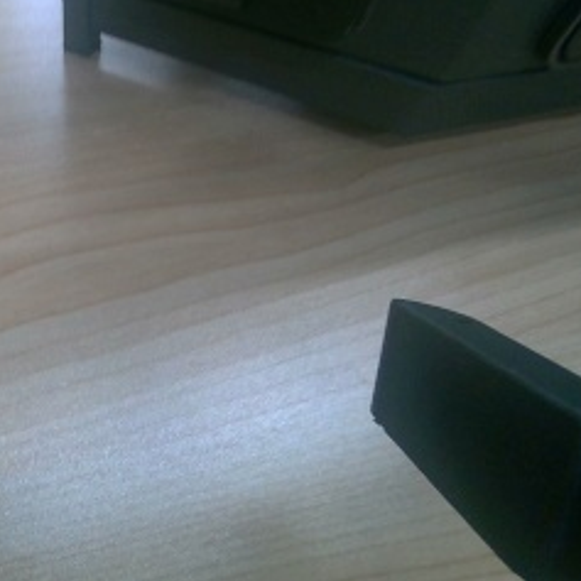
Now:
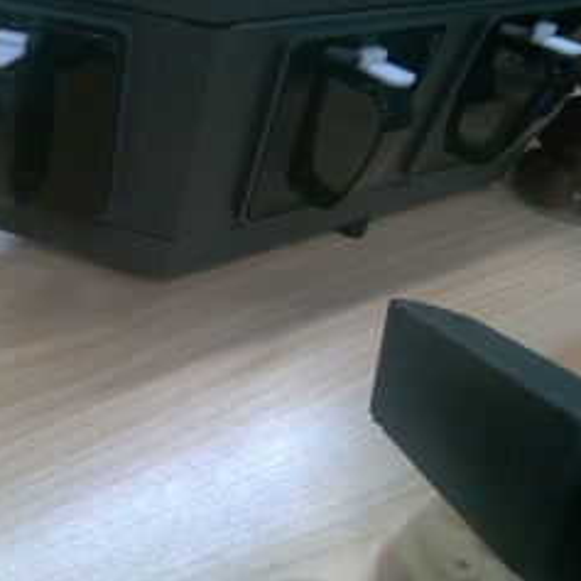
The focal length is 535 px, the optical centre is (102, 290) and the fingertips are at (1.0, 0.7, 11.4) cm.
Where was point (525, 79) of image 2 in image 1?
out of view
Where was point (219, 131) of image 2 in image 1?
out of view
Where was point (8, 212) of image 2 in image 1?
[194, 33]
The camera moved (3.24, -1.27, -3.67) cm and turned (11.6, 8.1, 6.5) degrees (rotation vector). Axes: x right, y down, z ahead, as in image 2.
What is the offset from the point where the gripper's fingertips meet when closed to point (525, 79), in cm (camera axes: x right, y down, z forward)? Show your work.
Same point in image 1: out of view, so can't triangulate
Estimated depth ≈ 18.4 cm
Right of the camera ≈ 14.7 cm
Down from the camera ≈ -7.3 cm
From the fingertips = (right, down, depth) - fingertips = (14.7, -7.3, 18.4) - (1.0, 0.7, 11.4) = (13.7, -8.0, 7.0) cm
Between the fingers? no
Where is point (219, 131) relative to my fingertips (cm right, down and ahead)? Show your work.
Same point in image 1: out of view, so can't triangulate
Estimated depth ≈ 15.1 cm
Right of the camera = (x - centre x) · depth / focal length = (219 - 102) · 15.1 / 535 = 3.3 cm
Down from the camera = (y - centre y) · depth / focal length = (131 - 290) · 15.1 / 535 = -4.5 cm
From the fingertips = (right, down, depth) - fingertips = (3.3, -4.5, 15.1) - (1.0, 0.7, 11.4) = (2.3, -5.2, 3.7) cm
Between the fingers? no
